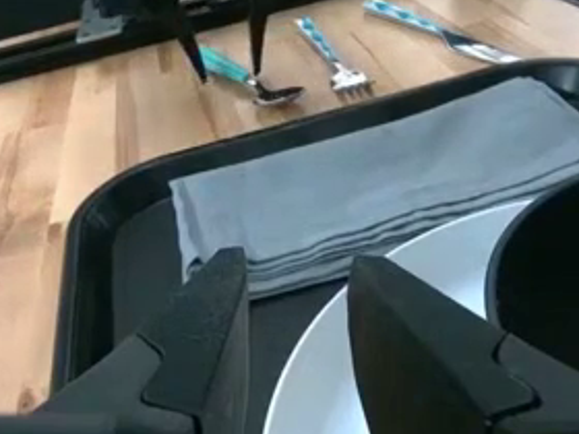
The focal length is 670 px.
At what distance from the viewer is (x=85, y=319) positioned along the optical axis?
0.318m

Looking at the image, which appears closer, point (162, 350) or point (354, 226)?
point (162, 350)

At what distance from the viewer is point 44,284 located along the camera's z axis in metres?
0.376

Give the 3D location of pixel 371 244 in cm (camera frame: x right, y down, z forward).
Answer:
(4.0, 1.3, 34.5)

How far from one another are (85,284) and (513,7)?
43.9cm

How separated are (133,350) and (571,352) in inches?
7.34

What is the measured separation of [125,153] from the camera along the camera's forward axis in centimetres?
48.5

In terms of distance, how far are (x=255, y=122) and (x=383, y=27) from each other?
0.184 metres

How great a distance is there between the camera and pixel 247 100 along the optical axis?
1.705ft

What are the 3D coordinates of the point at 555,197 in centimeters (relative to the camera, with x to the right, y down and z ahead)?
(8.1, -0.6, 21.2)

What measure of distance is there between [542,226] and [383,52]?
366mm

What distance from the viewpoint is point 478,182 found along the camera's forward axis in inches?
14.69

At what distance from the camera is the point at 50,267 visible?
38.7cm

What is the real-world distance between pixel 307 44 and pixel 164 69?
0.132m

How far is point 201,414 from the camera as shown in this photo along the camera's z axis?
0.201ft

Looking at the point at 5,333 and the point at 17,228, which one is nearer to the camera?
the point at 5,333

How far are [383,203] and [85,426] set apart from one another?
1.120ft

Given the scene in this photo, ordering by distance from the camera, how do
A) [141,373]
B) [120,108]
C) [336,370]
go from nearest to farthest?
[141,373] < [336,370] < [120,108]

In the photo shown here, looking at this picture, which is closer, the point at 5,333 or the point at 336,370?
the point at 336,370

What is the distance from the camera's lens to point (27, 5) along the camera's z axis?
247.7cm

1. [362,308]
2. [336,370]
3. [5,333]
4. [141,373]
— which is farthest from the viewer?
[5,333]

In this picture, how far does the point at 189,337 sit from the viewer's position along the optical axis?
0.074 m

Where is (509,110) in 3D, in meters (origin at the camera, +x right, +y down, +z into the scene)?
(0.135, -0.066, 0.420)
